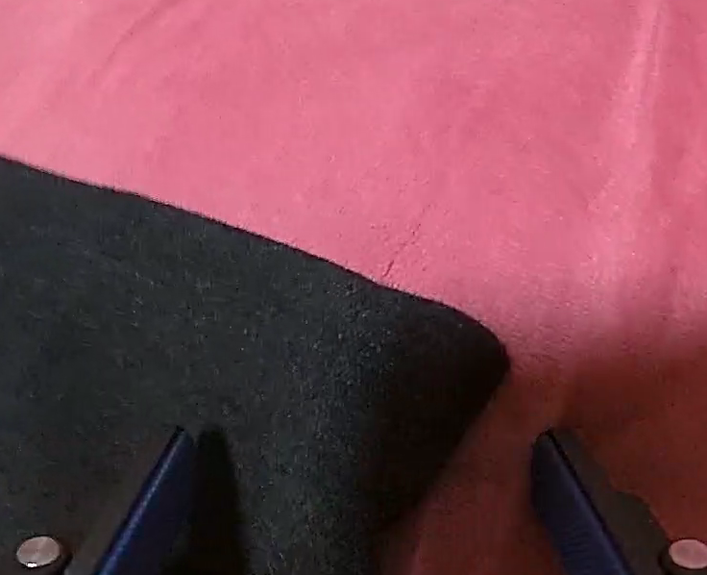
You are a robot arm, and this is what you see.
The depth of the point at (223, 35) is 20.3 cm.
The point at (567, 35) sits 13.8 cm from the camera.
A string stretched from the point at (543, 352) to the point at (658, 20) would measure 9.4 cm.
The camera depth at the point at (579, 58) is 13.4 cm.
Seen from the camera, the point at (543, 352) lies at a depth of 11.4 cm.
